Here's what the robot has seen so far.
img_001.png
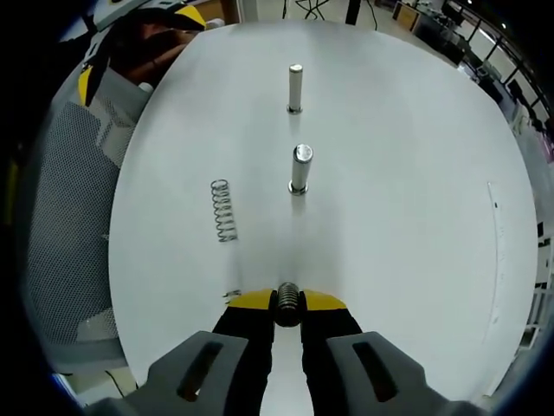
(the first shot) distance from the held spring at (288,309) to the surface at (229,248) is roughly 0.074 meters
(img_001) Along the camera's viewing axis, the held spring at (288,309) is 0.094 meters out.
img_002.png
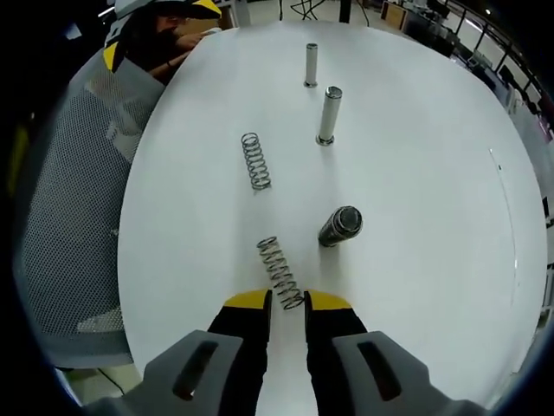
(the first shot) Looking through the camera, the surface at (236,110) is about 0.178 meters away.
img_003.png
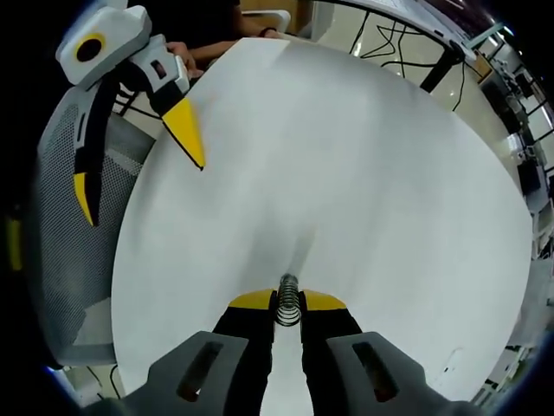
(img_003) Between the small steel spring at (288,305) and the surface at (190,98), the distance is 0.289 meters.
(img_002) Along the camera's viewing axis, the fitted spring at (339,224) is 0.078 meters out.
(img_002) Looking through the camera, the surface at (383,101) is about 0.171 meters away.
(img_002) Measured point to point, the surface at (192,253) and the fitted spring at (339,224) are 0.118 meters apart.
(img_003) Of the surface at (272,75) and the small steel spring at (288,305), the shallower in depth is the small steel spring at (288,305).
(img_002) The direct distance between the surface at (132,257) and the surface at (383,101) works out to 0.333 meters.
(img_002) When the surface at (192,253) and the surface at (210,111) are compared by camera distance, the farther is the surface at (210,111).
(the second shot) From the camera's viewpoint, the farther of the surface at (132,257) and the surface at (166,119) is the surface at (166,119).
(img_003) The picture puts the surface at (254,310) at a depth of 0.081 meters.
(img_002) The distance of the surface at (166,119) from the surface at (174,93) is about 0.067 meters.
